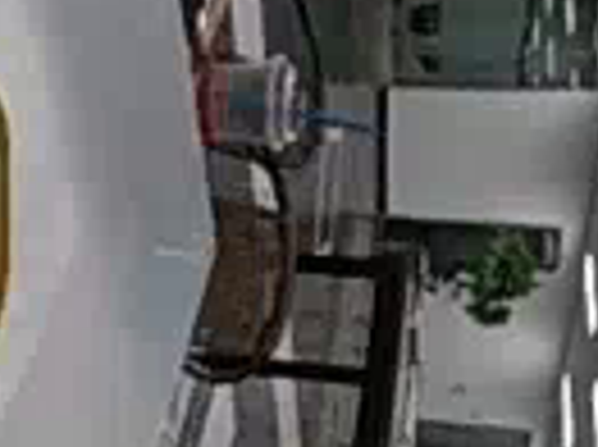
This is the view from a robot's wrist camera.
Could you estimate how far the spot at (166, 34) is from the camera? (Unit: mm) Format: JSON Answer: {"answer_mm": 489}
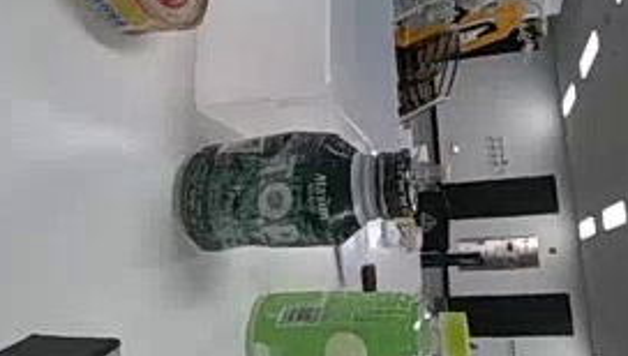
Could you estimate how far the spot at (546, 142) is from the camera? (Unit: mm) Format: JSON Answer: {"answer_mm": 8629}
